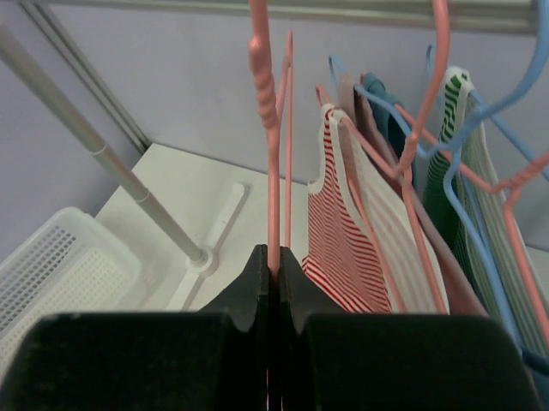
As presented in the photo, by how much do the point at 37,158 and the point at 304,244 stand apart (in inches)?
22.00

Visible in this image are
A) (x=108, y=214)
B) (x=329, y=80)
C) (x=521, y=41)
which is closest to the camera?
(x=521, y=41)

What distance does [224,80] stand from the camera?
21.49 inches

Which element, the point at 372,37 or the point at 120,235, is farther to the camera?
the point at 120,235

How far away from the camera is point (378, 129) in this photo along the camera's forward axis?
0.281 meters

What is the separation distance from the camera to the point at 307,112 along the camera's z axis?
52.3 cm

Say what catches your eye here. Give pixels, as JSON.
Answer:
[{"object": "bare pink hanger", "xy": [273, 171]}]

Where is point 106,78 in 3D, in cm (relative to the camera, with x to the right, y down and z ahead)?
(-36.1, -27.7, 70.2)

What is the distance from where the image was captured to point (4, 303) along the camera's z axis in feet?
2.086

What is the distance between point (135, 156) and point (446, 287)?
33.03 inches

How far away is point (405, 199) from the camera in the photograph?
250 millimetres

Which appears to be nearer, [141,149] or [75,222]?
[75,222]

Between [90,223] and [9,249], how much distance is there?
0.196m

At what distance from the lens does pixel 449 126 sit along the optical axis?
0.294 m

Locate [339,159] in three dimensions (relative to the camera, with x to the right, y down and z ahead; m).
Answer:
(0.056, -0.045, 0.306)

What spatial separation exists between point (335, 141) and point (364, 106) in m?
0.039

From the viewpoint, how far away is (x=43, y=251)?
65.7 cm

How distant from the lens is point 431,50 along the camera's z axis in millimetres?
347
